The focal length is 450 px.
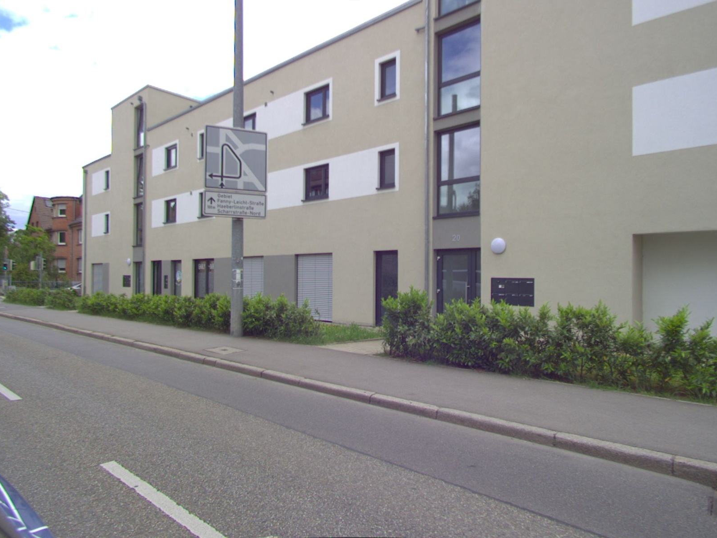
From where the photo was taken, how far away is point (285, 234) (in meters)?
17.6

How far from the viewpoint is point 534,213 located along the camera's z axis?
36.8ft

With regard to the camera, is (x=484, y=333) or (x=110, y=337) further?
(x=110, y=337)

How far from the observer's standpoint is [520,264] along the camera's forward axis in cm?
1147

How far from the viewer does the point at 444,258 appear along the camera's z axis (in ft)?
43.1

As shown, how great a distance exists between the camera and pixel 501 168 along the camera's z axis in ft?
38.7

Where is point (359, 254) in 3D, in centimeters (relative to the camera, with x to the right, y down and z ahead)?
(5, -46, 1502)

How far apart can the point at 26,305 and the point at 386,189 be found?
22.7 meters

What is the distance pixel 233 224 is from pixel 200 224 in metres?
2.79

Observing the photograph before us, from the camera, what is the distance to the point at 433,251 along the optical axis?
13129 mm

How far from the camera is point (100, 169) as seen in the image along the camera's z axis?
30722mm

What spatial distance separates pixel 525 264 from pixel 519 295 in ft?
2.57

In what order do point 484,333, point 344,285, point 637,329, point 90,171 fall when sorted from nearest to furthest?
point 637,329
point 484,333
point 344,285
point 90,171

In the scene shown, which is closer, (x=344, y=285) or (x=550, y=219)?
(x=550, y=219)

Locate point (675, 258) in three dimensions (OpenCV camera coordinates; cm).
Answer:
(734, -23, 1038)

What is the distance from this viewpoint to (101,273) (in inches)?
1190

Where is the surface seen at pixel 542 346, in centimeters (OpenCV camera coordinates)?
(269, 110, 653)

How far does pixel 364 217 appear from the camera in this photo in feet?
48.9

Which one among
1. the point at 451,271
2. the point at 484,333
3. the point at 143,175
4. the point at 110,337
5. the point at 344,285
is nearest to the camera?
the point at 484,333

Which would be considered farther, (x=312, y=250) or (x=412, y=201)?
(x=312, y=250)

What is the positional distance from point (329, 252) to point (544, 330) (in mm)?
10301

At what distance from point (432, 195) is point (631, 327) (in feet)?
25.7

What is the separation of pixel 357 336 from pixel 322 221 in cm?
646
